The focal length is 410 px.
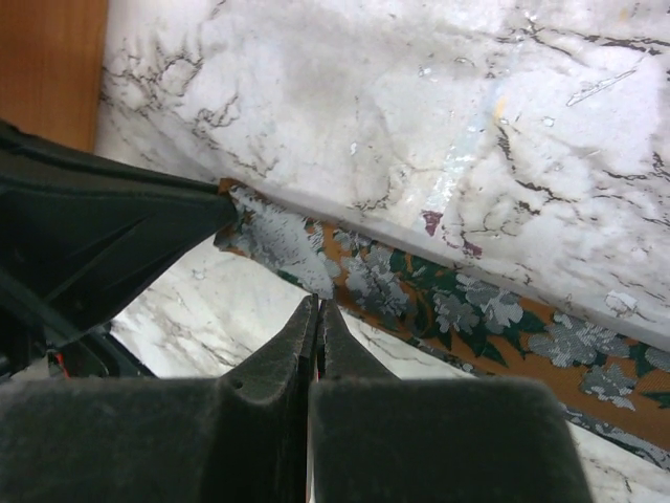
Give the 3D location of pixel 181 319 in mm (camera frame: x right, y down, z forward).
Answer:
(-97, 40, 254)

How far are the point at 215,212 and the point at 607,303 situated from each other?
0.15 m

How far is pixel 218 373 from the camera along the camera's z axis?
252 mm

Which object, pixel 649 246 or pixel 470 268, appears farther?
pixel 470 268

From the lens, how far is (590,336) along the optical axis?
0.396 ft

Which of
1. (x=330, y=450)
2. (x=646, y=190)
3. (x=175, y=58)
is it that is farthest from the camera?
(x=175, y=58)

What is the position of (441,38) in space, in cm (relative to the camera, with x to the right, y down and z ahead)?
(3.1, -6.5, 12.3)

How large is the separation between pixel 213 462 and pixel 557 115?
4.75 inches

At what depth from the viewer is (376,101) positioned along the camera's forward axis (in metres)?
0.14

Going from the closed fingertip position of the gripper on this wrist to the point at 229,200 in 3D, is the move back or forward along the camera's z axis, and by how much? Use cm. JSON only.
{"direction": "forward", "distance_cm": 3.5}

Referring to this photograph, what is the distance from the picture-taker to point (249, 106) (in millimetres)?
170

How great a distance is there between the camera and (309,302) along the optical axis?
0.466ft

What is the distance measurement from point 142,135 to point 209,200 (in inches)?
2.91

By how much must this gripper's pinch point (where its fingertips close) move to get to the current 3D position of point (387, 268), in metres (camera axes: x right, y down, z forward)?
(0.024, -0.014, 0.000)

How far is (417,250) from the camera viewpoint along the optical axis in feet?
0.50

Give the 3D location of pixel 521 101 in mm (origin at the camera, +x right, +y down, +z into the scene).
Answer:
(53, -44, 117)

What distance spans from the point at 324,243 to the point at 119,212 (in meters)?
0.08

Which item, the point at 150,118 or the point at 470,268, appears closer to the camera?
the point at 470,268

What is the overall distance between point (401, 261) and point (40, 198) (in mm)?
124

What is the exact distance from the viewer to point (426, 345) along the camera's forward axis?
0.14m

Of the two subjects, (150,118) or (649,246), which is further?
(150,118)

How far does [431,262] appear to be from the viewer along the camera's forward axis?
0.484 ft

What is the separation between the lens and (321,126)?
15.5 cm

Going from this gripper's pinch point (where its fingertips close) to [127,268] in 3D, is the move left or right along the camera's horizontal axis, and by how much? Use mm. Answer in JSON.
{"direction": "left", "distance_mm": 81}

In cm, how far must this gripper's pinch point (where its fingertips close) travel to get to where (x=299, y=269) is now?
2.7

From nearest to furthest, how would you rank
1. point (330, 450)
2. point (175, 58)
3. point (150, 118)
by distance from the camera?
point (330, 450) → point (175, 58) → point (150, 118)
